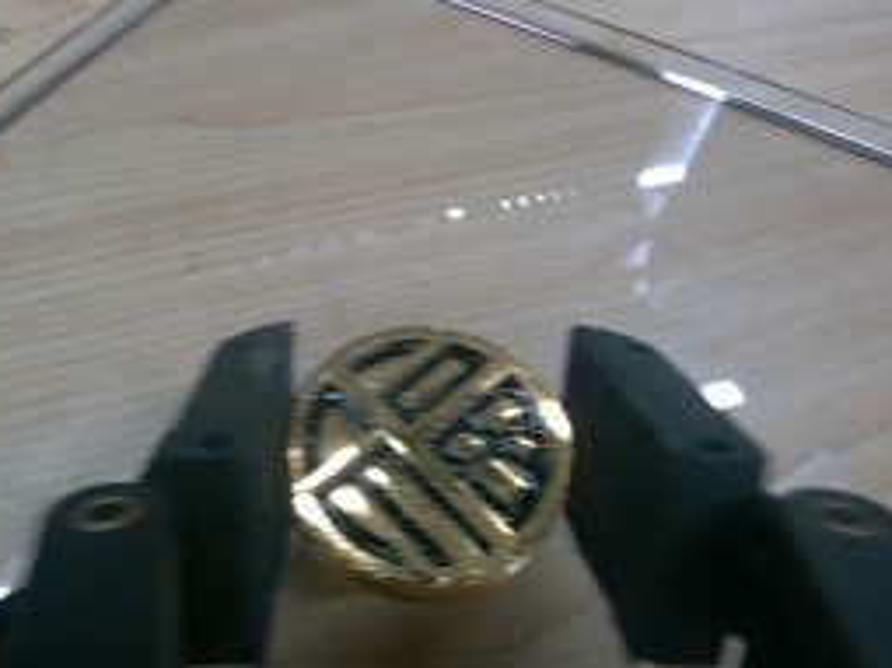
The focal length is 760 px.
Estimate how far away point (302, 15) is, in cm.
18.4
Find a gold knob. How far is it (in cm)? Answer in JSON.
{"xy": [428, 435], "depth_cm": 8.3}
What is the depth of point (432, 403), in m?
0.08
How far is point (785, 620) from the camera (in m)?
0.06
